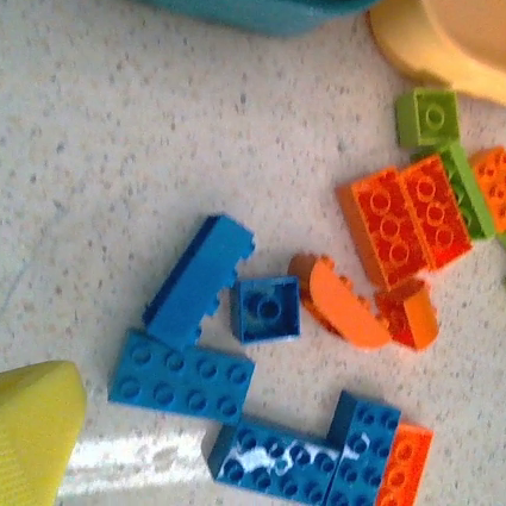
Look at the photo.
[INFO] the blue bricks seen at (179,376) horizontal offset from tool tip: Left 6.2 centimeters.
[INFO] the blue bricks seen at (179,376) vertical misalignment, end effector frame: Down 9.4 centimeters.
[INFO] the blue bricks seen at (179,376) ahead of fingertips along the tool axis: 9.4 centimeters.
